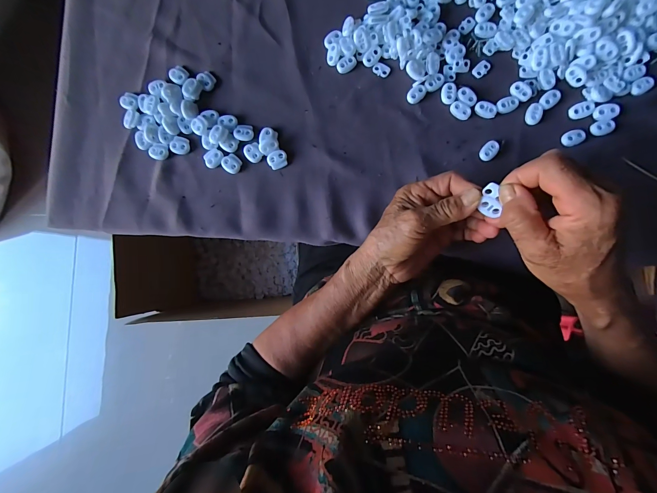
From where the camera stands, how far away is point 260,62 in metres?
0.35

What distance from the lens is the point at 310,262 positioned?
458 mm

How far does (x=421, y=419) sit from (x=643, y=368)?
182mm

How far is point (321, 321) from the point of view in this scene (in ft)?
0.95

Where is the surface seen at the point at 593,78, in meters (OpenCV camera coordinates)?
(0.274, -0.173, 0.316)

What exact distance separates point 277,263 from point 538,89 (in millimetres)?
668

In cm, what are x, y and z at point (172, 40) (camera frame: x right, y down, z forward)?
(-18.1, -24.0, 35.7)

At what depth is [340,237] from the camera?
0.33 meters

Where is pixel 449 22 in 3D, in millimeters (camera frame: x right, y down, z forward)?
(131, -241, 331)

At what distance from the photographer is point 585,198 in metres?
0.19

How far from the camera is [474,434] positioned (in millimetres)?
186

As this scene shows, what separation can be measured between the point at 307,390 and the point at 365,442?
0.06 metres

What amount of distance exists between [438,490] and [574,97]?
380 millimetres

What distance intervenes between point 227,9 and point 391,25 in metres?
0.19

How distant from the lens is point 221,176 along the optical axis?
344 mm

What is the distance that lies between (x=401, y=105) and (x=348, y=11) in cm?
12.2

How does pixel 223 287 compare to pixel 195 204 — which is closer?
pixel 195 204

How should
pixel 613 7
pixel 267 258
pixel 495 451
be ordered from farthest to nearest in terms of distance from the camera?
pixel 267 258, pixel 613 7, pixel 495 451

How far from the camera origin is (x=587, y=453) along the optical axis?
0.578ft

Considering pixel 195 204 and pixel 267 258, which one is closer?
pixel 195 204

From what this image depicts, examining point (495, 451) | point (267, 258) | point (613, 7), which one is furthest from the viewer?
point (267, 258)

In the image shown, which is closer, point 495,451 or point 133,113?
point 495,451

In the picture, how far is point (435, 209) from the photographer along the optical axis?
24.9 centimetres
